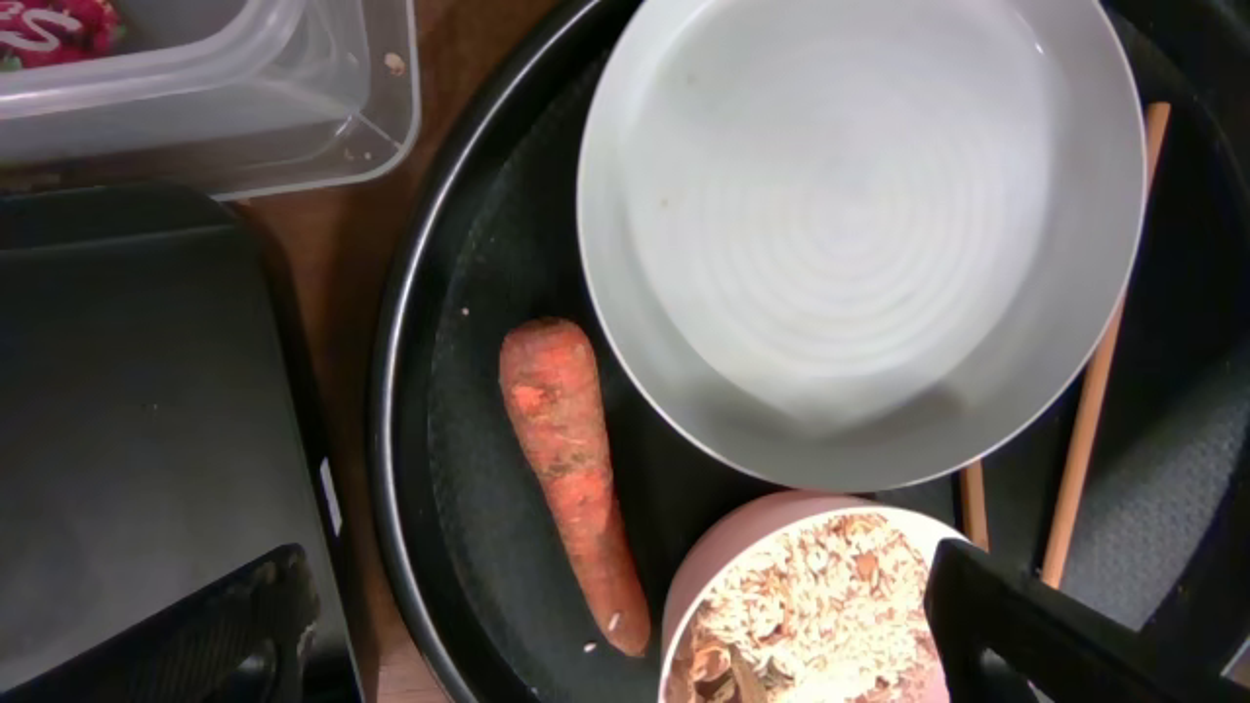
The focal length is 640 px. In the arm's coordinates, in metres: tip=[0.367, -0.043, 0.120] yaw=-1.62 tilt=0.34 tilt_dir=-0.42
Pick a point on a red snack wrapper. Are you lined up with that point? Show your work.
Red snack wrapper: pixel (53, 30)
Where the gripper would land: (584, 419)
Gap right in the image ≈ -0.145 m
Gap up in the image ≈ 0.109 m
Image right, in the arm's axes = (cos(yaw), sin(yaw)) = (cos(-1.62), sin(-1.62)) = (-0.049, -0.999)
Image up, in the arm's axes = (-sin(yaw), cos(yaw)) = (0.999, -0.049)
Move = gap right × image right + gap up × image up = -0.145 × (-0.049, -0.999) + 0.109 × (0.999, -0.049) = (0.116, 0.140) m
Target = tip + move = (0.367, -0.043) + (0.116, 0.140) = (0.483, 0.097) m
Distance to move = √(0.116² + 0.140²) = 0.182 m
Lined up (within 0.02 m)? 0.182 ≥ 0.02, so no
